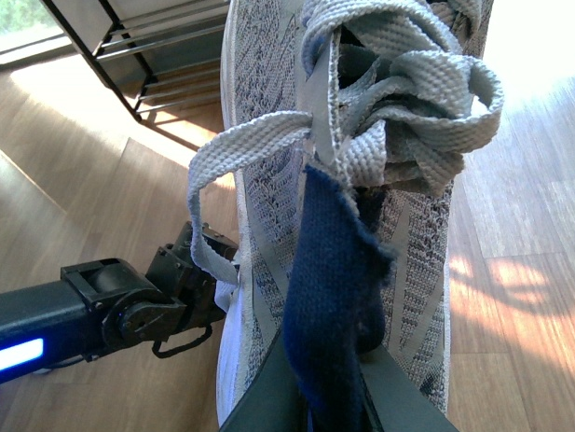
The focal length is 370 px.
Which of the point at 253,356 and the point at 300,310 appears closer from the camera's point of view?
the point at 300,310

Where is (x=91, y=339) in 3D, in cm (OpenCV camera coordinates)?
(-17.1, 10.8, 32.2)

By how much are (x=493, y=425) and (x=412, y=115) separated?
0.543 meters

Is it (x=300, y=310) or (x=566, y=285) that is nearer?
(x=300, y=310)

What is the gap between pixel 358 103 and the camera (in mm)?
71

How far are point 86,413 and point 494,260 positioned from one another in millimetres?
705

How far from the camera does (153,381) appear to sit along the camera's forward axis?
601mm

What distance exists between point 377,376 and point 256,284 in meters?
0.051

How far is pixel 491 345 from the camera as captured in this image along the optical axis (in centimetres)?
51.3

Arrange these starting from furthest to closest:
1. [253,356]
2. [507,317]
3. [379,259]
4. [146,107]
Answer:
[146,107] > [507,317] > [253,356] > [379,259]

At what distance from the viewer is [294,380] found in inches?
2.53

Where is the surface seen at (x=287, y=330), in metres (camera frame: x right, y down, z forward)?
(0.000, 0.020, 0.065)

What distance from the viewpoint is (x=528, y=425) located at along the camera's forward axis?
0.453m

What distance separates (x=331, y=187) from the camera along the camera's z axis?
0.063 m

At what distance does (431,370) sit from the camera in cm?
10.6

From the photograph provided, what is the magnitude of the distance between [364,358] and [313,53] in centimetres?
6.0

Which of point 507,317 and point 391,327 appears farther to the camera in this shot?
point 507,317

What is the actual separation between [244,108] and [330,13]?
0.079m

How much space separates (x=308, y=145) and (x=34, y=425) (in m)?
0.780

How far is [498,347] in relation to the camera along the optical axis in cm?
50.9

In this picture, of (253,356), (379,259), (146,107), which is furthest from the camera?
(146,107)

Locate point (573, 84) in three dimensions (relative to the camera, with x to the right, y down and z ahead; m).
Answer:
(0.570, -0.262, 0.732)

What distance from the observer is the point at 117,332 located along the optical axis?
0.334 meters
